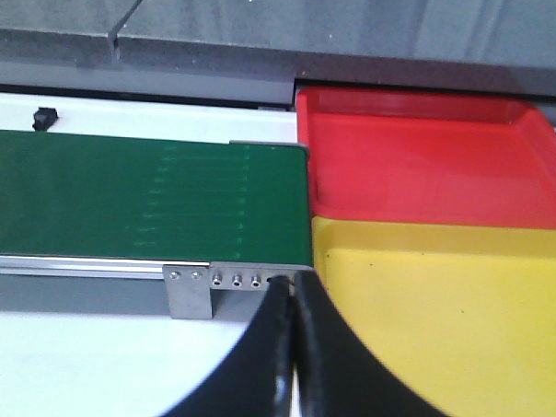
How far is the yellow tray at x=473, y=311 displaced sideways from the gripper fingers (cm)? Compared with the fingertips, the yellow tray sits off to the side by 15.3 centimetres to the right.
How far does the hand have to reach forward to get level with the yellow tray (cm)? Ignoring sideways offset, the yellow tray is ahead of the fingertips along the approach axis by 23.6 centimetres.
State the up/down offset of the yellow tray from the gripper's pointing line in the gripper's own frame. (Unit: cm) Looking through the wrist camera, the vertical separation between the gripper's forward line and the yellow tray is 17.1 centimetres down.
